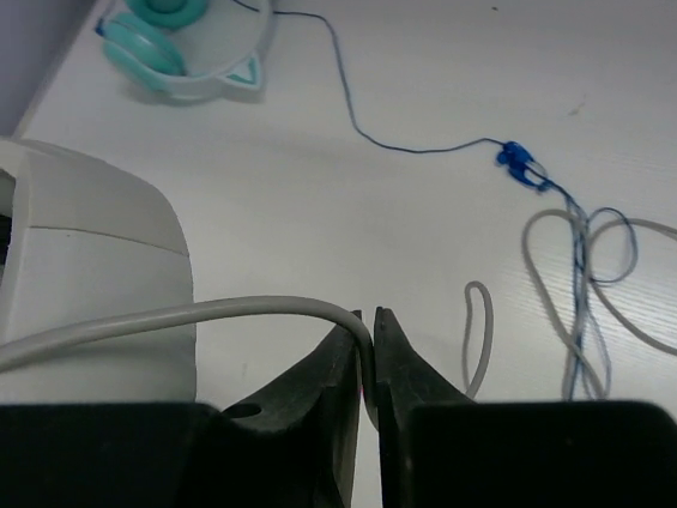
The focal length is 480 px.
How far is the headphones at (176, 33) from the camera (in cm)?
51.4
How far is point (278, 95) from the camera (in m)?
0.515
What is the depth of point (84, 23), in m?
0.641
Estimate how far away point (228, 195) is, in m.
0.493
